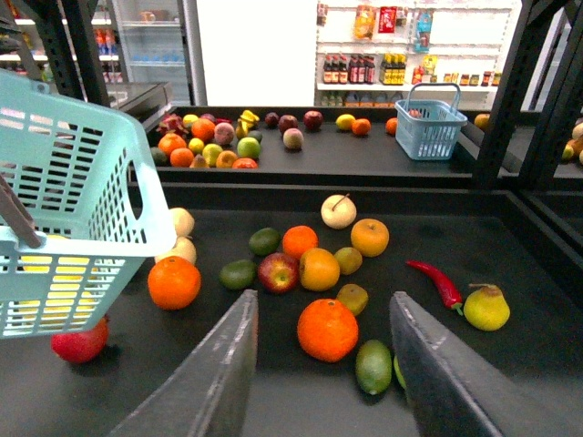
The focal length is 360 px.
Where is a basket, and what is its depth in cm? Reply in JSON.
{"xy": [82, 182], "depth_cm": 54.6}
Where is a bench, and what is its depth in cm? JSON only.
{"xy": [529, 274], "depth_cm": 78.2}
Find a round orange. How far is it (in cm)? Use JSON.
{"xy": [328, 330], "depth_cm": 56.3}
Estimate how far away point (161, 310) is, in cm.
68.3
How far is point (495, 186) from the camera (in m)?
1.070
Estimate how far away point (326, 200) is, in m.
0.946
